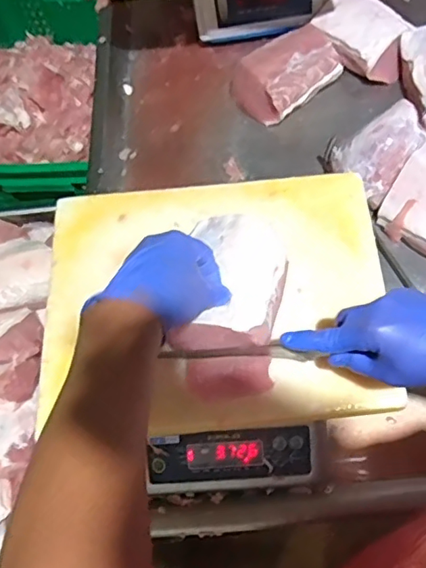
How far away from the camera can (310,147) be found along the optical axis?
0.88m

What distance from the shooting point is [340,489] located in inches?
23.80

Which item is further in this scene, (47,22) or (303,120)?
(47,22)

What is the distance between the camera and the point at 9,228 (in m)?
1.03

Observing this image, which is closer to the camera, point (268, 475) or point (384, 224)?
point (268, 475)

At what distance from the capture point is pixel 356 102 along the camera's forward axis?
2.995ft

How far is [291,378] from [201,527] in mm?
216

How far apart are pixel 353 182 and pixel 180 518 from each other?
44.8 centimetres

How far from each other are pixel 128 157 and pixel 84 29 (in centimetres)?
57.2

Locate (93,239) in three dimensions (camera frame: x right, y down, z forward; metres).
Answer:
(-0.136, -0.049, 0.661)

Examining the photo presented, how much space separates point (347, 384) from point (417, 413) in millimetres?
176

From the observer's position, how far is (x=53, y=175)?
1010 mm

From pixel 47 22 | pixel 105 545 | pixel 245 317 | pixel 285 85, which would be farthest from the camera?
pixel 47 22

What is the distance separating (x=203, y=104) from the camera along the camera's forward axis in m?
0.95

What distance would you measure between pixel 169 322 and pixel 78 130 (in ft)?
2.72

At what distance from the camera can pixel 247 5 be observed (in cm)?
95.3

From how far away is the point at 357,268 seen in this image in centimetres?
59.7

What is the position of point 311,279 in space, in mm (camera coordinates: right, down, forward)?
(112, -4, 605)

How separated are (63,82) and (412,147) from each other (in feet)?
2.35

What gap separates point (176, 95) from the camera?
968 millimetres

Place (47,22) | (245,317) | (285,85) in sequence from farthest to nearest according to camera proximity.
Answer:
(47,22), (285,85), (245,317)

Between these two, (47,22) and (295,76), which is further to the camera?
(47,22)

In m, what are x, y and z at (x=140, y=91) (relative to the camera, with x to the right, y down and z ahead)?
(-0.117, -0.319, 0.966)
